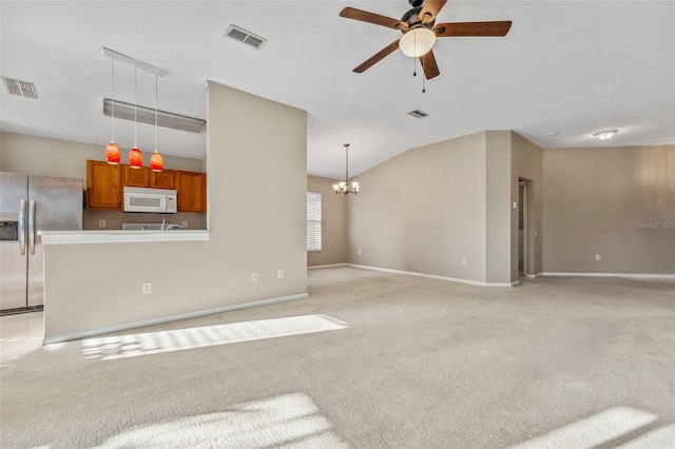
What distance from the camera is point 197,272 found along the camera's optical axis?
3.68 m

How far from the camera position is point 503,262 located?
18.2 ft

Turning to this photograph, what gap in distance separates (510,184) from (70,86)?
702 cm

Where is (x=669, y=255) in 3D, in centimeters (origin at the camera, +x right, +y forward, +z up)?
(746, 653, -70)

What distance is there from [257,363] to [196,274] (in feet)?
5.80

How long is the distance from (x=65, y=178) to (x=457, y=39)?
556cm

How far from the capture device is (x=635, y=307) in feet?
13.4

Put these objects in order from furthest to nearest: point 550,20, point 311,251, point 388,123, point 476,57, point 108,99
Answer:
1. point 311,251
2. point 388,123
3. point 108,99
4. point 476,57
5. point 550,20

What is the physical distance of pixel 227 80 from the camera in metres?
3.76

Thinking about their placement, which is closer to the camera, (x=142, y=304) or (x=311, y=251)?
(x=142, y=304)

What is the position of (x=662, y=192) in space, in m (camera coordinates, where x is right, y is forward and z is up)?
(7.34, 6.54, 0.73)

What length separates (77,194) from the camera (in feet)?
14.2

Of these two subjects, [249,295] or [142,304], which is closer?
[142,304]

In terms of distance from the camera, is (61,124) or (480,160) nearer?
(61,124)

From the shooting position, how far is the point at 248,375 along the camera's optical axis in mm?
2195

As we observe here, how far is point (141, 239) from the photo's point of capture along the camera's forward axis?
3.31 meters

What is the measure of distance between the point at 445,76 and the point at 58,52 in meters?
4.38

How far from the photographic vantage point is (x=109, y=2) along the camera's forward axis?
2479 mm

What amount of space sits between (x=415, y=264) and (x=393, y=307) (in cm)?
306

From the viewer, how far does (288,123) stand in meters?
4.54

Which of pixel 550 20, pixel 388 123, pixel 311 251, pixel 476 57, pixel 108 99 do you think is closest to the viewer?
pixel 550 20

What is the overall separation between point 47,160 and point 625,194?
11.6 m

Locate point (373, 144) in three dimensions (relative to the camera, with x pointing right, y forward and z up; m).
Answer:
(0.83, 6.61, 1.81)
